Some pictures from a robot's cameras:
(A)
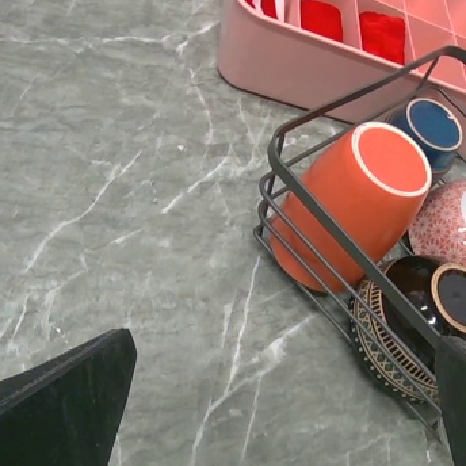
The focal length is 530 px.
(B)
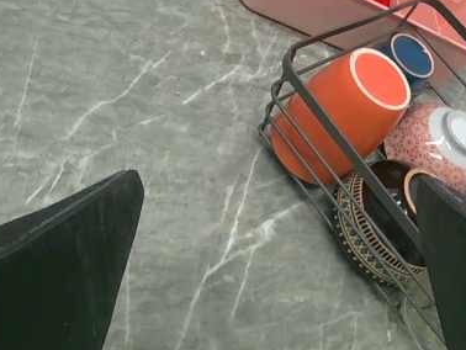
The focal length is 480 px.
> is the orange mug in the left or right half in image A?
Right.
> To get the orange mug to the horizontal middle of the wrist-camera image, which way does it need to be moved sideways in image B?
Left.
